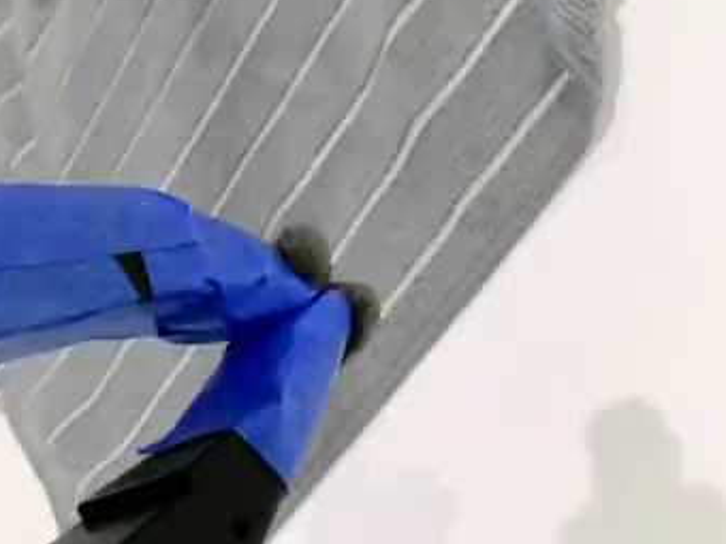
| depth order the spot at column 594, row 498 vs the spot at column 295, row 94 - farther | spot at column 295, row 94 |
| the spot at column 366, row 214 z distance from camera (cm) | 28 |
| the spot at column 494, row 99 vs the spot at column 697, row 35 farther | spot at column 494, row 99 |
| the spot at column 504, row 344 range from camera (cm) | 25 |
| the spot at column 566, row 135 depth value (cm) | 23 |
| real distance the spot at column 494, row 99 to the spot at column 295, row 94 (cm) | 8 |
